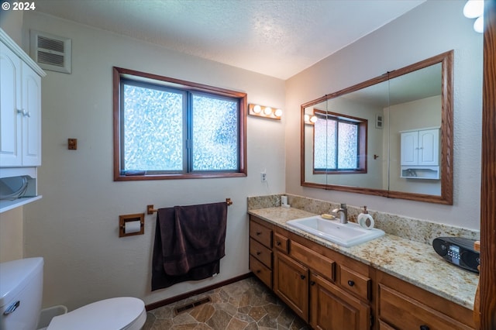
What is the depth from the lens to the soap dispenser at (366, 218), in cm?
158.1
